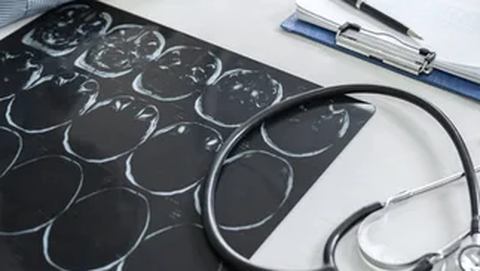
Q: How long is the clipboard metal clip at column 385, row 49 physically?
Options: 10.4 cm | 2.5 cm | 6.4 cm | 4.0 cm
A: 10.4 cm
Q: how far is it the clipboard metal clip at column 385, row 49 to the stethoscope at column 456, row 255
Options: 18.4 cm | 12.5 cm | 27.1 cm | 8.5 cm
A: 27.1 cm
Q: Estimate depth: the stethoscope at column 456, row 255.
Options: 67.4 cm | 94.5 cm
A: 94.5 cm
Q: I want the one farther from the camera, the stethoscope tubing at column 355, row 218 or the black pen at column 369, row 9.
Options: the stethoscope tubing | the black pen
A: the black pen
